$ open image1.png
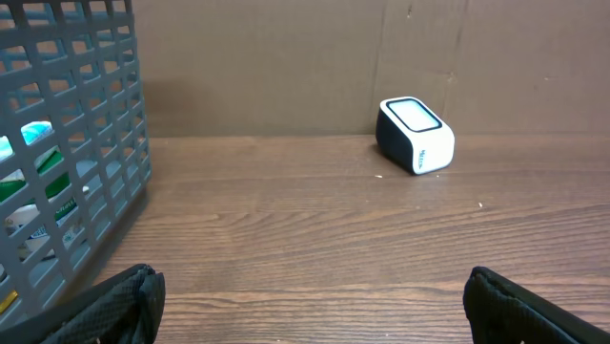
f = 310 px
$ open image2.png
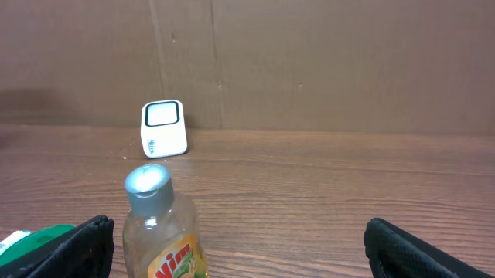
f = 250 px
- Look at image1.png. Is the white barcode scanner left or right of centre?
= right
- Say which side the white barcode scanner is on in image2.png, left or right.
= left
